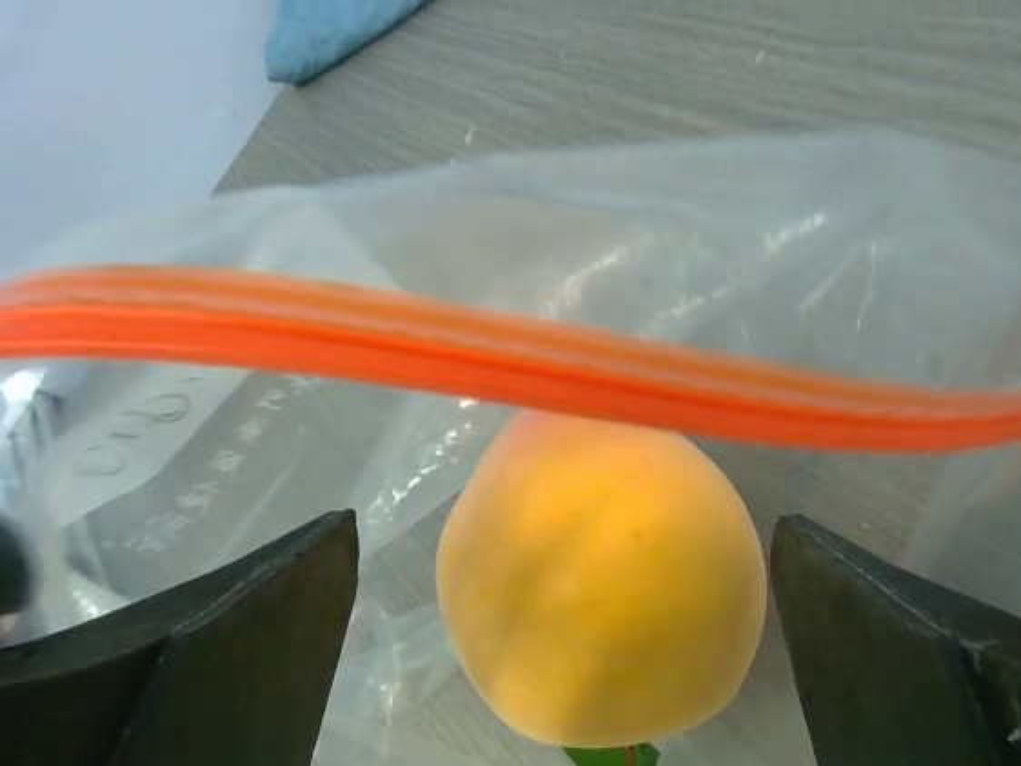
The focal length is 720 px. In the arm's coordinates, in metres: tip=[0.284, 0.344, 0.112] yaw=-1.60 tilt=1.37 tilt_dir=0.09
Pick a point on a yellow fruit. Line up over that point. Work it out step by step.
Yellow fruit: at (604, 579)
Going straight down, the gripper lands at: (561, 529)
Error right in the picture ≈ 0.007 m
Error up in the picture ≈ -0.011 m
Picture right, in the arm's axes = (cos(yaw), sin(yaw)) = (cos(-1.60), sin(-1.60)) = (-0.029, -1.000)
Picture up, in the arm's axes = (-sin(yaw), cos(yaw)) = (1.000, -0.029)
Move = error right × picture right + error up × picture up = 0.007 × (-0.029, -1.000) + (-0.011) × (1.000, -0.029) = (-0.011, -0.007) m
New position = tip + move = (0.284, 0.344) + (-0.011, -0.007) = (0.273, 0.337) m
Distance to move = √((-0.011)² + (-0.007)²) = 0.013 m
Lined up before moving (within 0.02 m)? 0.013 < 0.02, so yes
